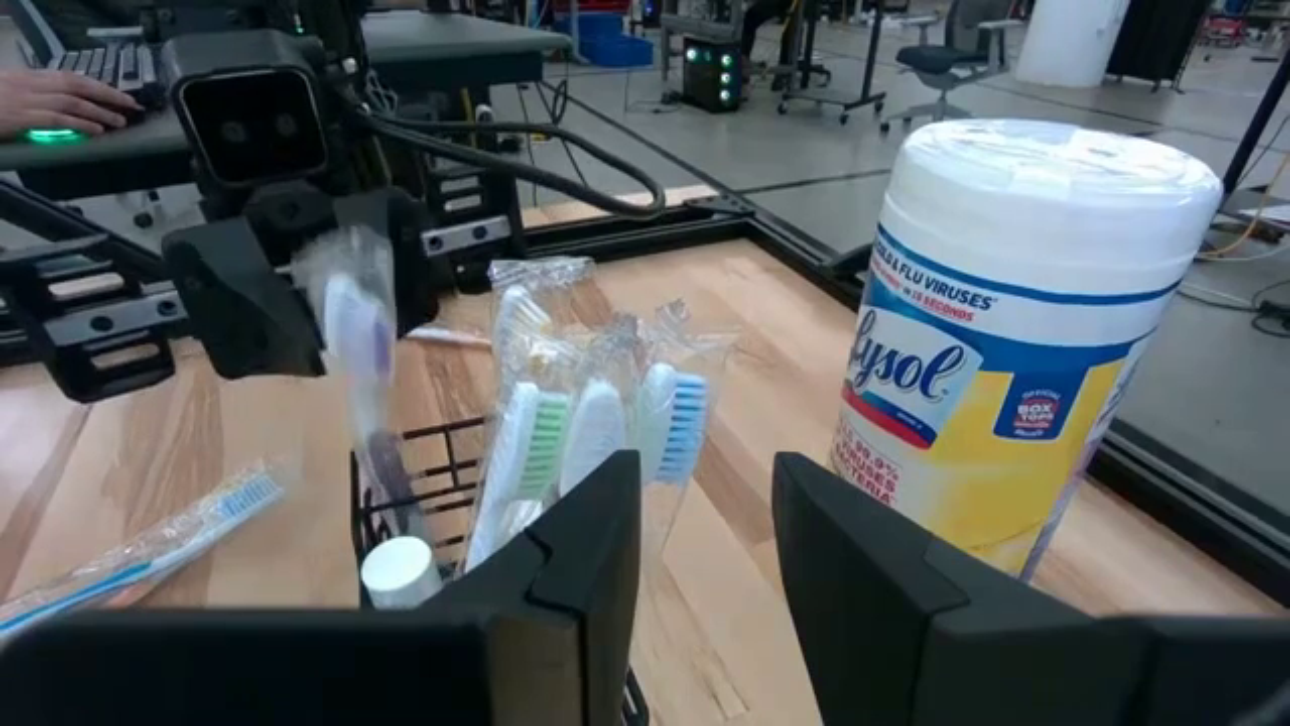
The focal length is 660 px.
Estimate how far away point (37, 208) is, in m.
0.462
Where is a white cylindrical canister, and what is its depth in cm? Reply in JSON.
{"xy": [1018, 364], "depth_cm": 22.8}
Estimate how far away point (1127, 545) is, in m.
0.358
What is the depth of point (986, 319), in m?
0.226
